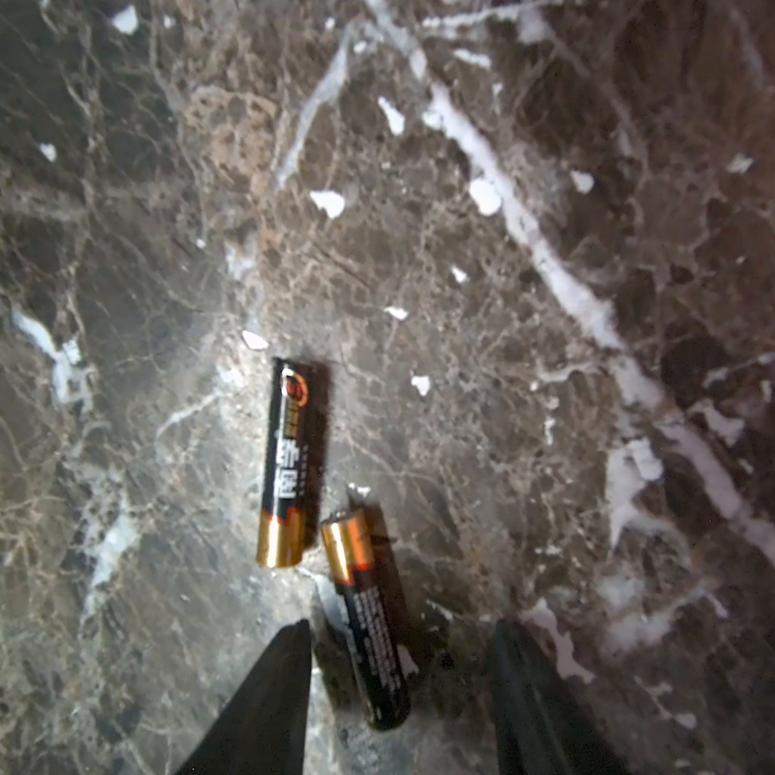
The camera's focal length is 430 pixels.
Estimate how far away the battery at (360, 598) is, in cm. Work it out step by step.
Real size ≈ 4.6 cm
Opposite edges: (341, 513), (391, 728)
Apparent size = √((391 - 341)² + (728 - 513)²) = 221 px
Depth = focal length × real size / apparent size = 430 × 4.6 / 221 = 9.0 cm
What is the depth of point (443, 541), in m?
0.10
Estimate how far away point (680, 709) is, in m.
0.09
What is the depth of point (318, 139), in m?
0.10
